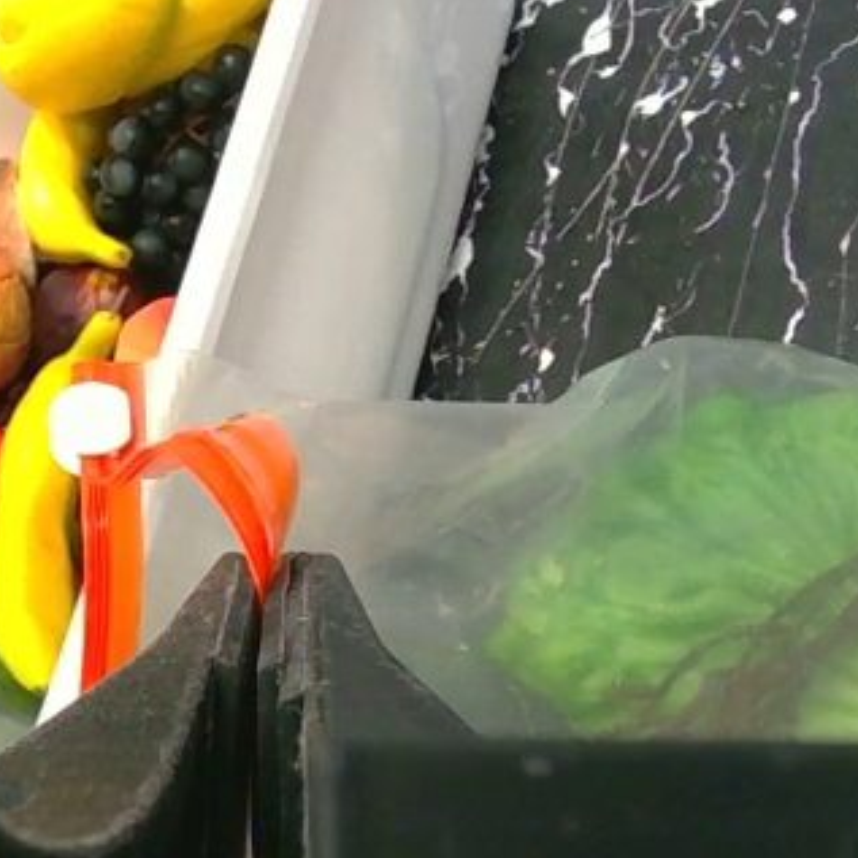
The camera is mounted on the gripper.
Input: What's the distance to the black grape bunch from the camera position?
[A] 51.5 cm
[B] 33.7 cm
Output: [A]
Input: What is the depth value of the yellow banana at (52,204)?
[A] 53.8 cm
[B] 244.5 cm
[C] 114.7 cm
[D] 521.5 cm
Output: [A]
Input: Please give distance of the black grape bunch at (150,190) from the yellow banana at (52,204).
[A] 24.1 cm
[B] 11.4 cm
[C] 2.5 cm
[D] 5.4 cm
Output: [D]
